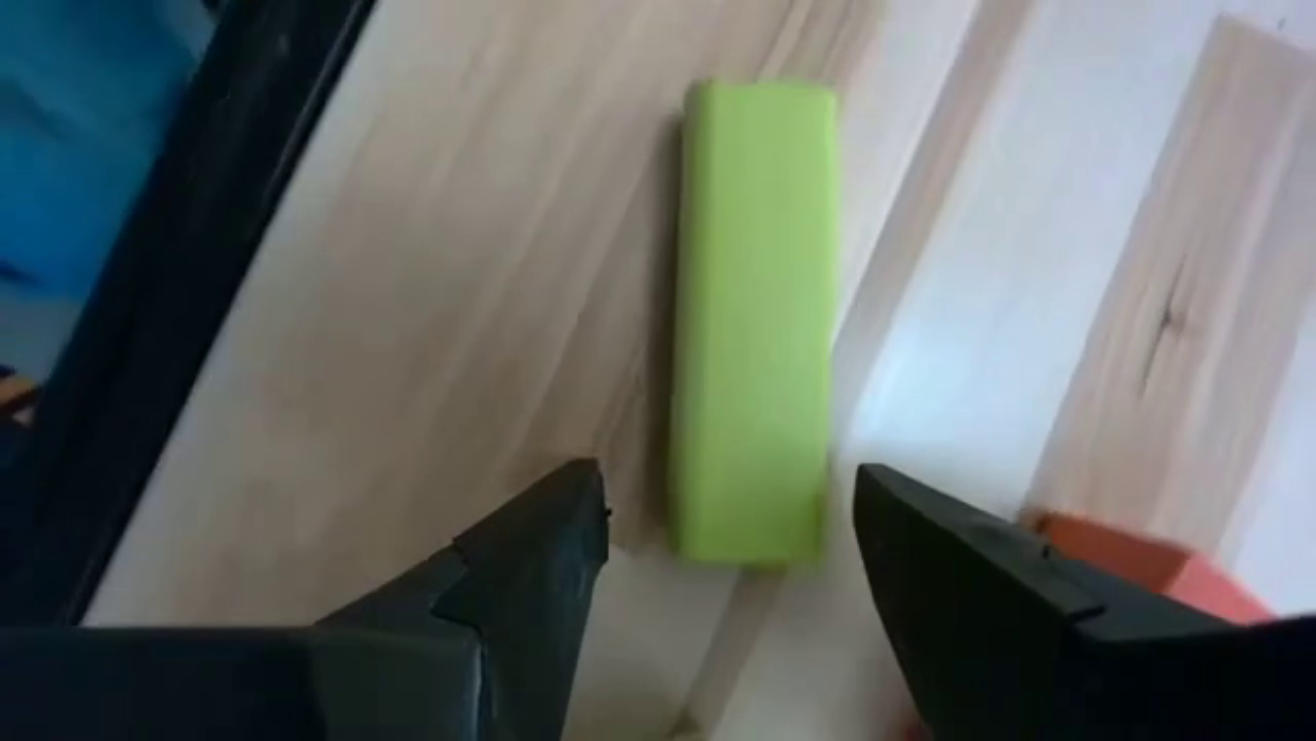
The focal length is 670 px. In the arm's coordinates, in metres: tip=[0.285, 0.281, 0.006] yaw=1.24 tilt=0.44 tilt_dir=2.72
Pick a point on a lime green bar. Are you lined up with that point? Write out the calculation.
Lime green bar: at (755, 291)
Where the gripper would land: (733, 486)
Error right in the image: about 0.002 m
Error up in the image: about 0.030 m
Image right, in the arm's axes = (cos(yaw), sin(yaw)) = (cos(1.24), sin(1.24)) = (0.325, 0.946)
Image up, in the arm's axes = (-sin(yaw), cos(yaw)) = (-0.946, 0.325)
Move = error right * image right + error up * image up = 0.002 * (0.325, 0.946) + 0.030 * (-0.946, 0.325) = (-0.028, 0.012) m
New position = tip + move = (0.285, 0.281) + (-0.028, 0.012) = (0.257, 0.293) m
Distance to move = sqrt((-0.028)^2 + 0.012^2) = 0.030 m
Lined up (within 0.02 m)? 0.030 >= 0.02, so no
